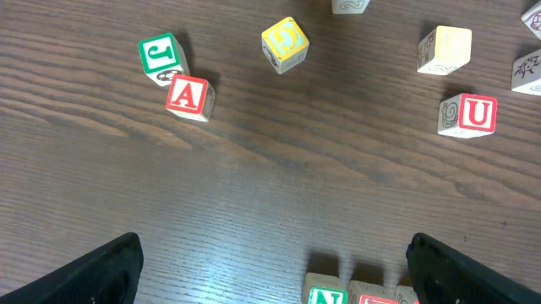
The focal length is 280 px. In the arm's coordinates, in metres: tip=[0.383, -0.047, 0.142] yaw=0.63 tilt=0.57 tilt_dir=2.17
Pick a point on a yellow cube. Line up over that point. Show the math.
Yellow cube: at (445, 46)
Where the gripper would land: (267, 208)
Offset right in the picture ~ 0.147 m
Offset up in the picture ~ 0.139 m
Picture right, in the arm's axes = (cos(yaw), sin(yaw)) = (cos(0.63), sin(0.63)) = (0.808, 0.589)
Picture up, in the arm's axes = (-sin(yaw), cos(yaw)) = (-0.589, 0.808)
Move = offset right * picture right + offset up * picture up = 0.147 * (0.808, 0.589) + 0.139 * (-0.589, 0.808) = (0.037, 0.199) m
New position = tip + move = (0.383, -0.047) + (0.037, 0.199) = (0.420, 0.152) m
Length of the move = sqrt(0.037**2 + 0.199**2) = 0.202 m
Lined up to begin with (within 0.02 m)? 0.202 >= 0.02, so no
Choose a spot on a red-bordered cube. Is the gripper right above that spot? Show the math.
Red-bordered cube: at (190, 98)
Where the gripper would land: (267, 208)
Offset right in the picture ~ -0.064 m
Offset up in the picture ~ 0.091 m
Picture right, in the arm's axes = (cos(yaw), sin(yaw)) = (cos(0.63), sin(0.63)) = (0.808, 0.589)
Picture up, in the arm's axes = (-sin(yaw), cos(yaw)) = (-0.589, 0.808)
Move = offset right * picture right + offset up * picture up = -0.064 * (0.808, 0.589) + 0.091 * (-0.589, 0.808) = (-0.105, 0.036) m
New position = tip + move = (0.383, -0.047) + (-0.105, 0.036) = (0.278, -0.011) m
Length of the move = sqrt((-0.105)**2 + 0.036**2) = 0.111 m
Lined up (within 0.02 m)? 0.111 >= 0.02, so no
